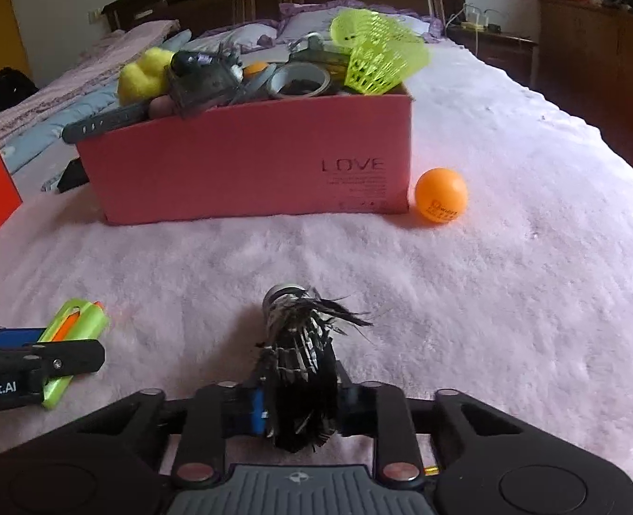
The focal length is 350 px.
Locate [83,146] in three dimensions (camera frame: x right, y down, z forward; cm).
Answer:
(-19.5, -9.9, 23.9)

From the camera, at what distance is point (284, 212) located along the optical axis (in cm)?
26.8

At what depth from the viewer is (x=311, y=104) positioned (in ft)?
0.696

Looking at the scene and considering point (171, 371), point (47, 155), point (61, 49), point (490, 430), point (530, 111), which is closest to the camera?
point (490, 430)

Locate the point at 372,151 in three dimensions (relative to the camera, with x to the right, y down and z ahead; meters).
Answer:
(0.039, -0.073, 0.230)

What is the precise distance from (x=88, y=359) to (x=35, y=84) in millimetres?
2904

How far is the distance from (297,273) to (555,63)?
1.945 meters

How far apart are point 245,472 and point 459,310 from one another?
0.518ft

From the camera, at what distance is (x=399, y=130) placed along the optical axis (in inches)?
8.57

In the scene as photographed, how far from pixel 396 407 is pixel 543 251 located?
197 mm

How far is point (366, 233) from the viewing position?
0.783 ft

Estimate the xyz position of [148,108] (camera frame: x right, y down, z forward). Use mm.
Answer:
(-139, -130, 254)

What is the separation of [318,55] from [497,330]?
9.52 inches

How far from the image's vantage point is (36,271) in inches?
9.98

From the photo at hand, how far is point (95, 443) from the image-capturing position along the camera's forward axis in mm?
54

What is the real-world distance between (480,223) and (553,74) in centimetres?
180.9

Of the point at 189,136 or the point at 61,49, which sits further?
the point at 61,49

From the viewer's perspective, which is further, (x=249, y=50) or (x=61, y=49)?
(x=61, y=49)

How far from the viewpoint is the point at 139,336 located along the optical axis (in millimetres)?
189

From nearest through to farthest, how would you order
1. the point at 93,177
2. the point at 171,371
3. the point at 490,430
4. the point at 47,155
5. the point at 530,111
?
1. the point at 490,430
2. the point at 171,371
3. the point at 93,177
4. the point at 530,111
5. the point at 47,155

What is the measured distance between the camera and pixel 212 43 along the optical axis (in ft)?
4.415

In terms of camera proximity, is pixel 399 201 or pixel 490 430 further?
pixel 399 201

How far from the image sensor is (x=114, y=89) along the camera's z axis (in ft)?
3.434
